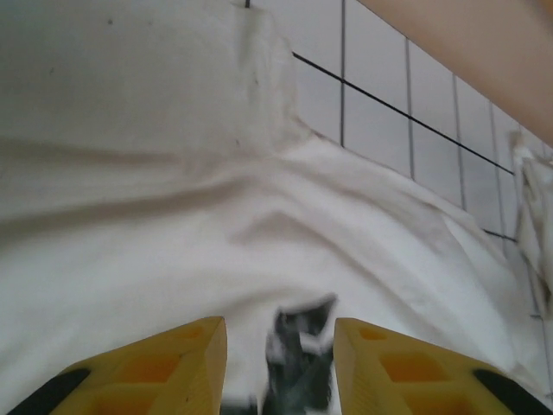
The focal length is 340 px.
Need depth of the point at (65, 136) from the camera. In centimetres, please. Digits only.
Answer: 17.0
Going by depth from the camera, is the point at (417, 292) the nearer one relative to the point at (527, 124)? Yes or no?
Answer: yes
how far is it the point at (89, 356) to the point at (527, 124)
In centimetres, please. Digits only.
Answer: 68.4
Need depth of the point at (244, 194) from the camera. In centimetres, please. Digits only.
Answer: 22.5
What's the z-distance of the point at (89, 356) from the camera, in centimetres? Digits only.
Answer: 16.1
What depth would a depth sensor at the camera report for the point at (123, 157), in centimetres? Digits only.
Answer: 18.5
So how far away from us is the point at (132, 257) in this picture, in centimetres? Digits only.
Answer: 17.9
